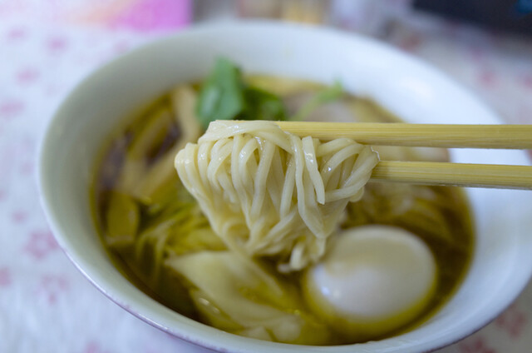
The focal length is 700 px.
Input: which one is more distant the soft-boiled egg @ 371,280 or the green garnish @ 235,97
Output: The green garnish.
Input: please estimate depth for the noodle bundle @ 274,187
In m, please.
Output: ~0.235 meters.
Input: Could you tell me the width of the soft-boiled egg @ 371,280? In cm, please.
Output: ~4.0 centimeters.
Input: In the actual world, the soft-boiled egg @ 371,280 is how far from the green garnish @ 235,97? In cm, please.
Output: ~10.2 centimeters.
